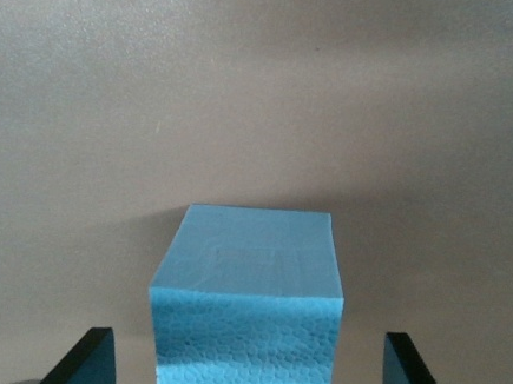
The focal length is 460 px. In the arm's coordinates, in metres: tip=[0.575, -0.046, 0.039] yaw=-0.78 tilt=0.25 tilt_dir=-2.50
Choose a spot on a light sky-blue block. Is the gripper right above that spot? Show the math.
Light sky-blue block: at (245, 332)
Where the gripper would land: (249, 357)
Offset right in the picture ≈ 0.002 m
Offset up in the picture ≈ 0.025 m
Picture right, in the arm's axes = (cos(yaw), sin(yaw)) = (cos(-0.78), sin(-0.78)) = (0.711, -0.703)
Picture up, in the arm's axes = (-sin(yaw), cos(yaw)) = (0.703, 0.711)
Move = offset right × picture right + offset up × picture up = 0.002 × (0.711, -0.703) + 0.025 × (0.703, 0.711) = (0.019, 0.016) m
Goal = tip + move = (0.575, -0.046) + (0.019, 0.016) = (0.594, -0.030) m
Distance to move = √(0.019² + 0.016²) = 0.025 m
Lined up (within 0.02 m)? 0.025 ≥ 0.02, so no
